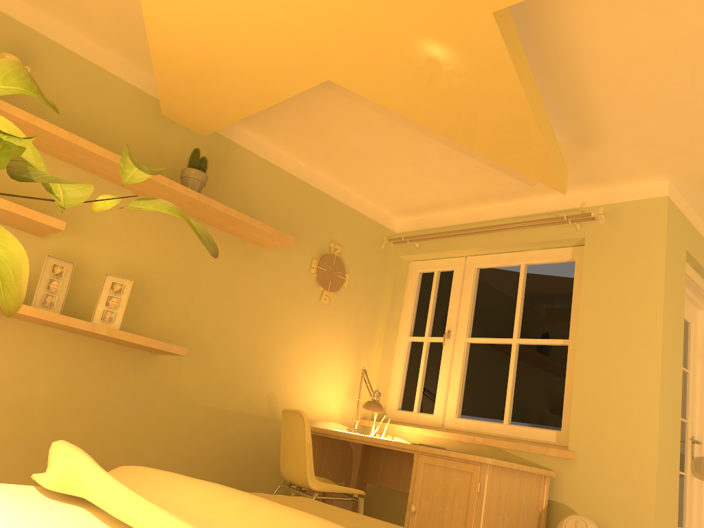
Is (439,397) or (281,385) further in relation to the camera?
(439,397)

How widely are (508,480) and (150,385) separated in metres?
1.93

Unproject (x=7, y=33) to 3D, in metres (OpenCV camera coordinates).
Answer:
(-1.63, -1.10, 2.90)

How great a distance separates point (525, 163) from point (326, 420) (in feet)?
7.15

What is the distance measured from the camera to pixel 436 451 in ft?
10.2

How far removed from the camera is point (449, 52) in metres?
2.34

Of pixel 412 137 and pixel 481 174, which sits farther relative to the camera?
pixel 481 174

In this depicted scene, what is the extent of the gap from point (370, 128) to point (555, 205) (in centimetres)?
133

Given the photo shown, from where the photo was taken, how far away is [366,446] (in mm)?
4182

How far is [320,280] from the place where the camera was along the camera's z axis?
13.7 feet

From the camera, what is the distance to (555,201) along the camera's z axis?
12.9 ft

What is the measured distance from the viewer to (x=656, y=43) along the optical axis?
2.44 metres

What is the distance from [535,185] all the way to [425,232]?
3.35ft

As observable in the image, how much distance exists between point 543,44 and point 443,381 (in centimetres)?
240

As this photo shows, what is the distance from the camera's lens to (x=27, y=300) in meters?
2.88

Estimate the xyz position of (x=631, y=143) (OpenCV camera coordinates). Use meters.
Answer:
(1.45, -0.63, 3.17)

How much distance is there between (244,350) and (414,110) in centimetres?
182

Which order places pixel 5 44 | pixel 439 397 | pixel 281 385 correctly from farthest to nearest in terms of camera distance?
1. pixel 439 397
2. pixel 281 385
3. pixel 5 44

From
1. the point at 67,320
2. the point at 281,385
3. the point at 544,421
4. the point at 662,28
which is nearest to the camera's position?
the point at 662,28

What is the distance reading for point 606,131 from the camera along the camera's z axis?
311 cm

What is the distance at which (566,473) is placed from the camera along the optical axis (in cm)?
331

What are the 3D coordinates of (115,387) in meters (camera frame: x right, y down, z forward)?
(-1.22, 0.64, 3.15)

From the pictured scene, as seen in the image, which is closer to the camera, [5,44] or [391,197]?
[5,44]
